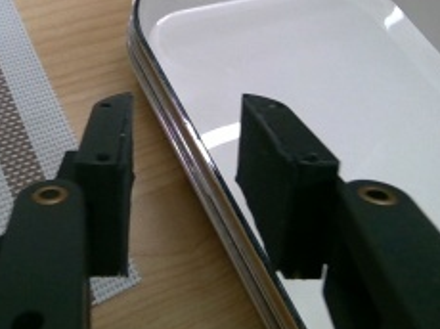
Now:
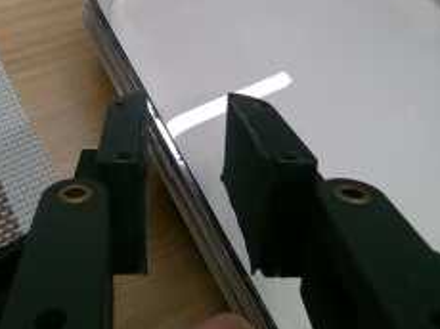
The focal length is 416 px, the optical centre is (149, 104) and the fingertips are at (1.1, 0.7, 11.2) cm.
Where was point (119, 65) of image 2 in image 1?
[163, 93]
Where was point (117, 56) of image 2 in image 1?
[161, 84]
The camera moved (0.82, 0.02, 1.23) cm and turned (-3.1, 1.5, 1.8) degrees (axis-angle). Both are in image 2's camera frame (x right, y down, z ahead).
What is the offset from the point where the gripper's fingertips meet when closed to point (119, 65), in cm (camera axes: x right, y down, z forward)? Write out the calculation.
Match in image 1: (163, 93)
Lens distortion: small
With the camera's turn undone = (163, 93) rotated by (3.1, -1.5, -1.8) degrees = (151, 70)
Shift in x = 151 - 119 = 32 px
Pixels from centre = 151 - 149 = 2 px
Depth = (focal length * move right - pixels from centre * move ahead) / shift = (416 * 0.82 - 2 * 1.23) / 32 = (341.12 - 2.46) / 32 = 338.66 / 32 = 10.6 cm
Right of the camera = (x - centre x) * depth / focal length = (119 - 149) * 10.6 / 416 = -0.8 cm
Down from the camera = (y - centre y) * depth / focal length = (65 - 104) * 10.6 / 416 = -1.0 cm
From the fingertips = (right, down, depth) - fingertips = (-0.8, -1.0, 10.6) - (1.1, 0.7, 11.2) = (-1.9, -1.7, -0.6) cm
If I closed now, would that point be between the fingertips? maybe
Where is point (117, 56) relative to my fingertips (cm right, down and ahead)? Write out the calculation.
Match in image 1: (161, 84)
Lens distortion: small
With the camera's turn undone = (161, 84) rotated by (3.1, -1.5, -1.8) degrees = (149, 61)
Shift in x = 149 - 117 = 32 px
Pixels from centre = 149 - 149 = 0 px
Depth = (focal length * move right - pixels from centre * move ahead) / shift = (416 * 0.82 - 0 * 1.23) / 32 = (341.12 - 0) / 32 = 341.12 / 32 = 10.7 cm
Right of the camera = (x - centre x) * depth / focal length = (117 - 149) * 10.7 / 416 = -0.8 cm
Down from the camera = (y - centre y) * depth / focal length = (56 - 104) * 10.7 / 416 = -1.2 cm
From the fingertips = (right, down, depth) - fingertips = (-0.8, -1.2, 10.7) - (1.1, 0.7, 11.2) = (-1.9, -1.9, -0.5) cm
If I closed now, would that point be between the fingertips? no
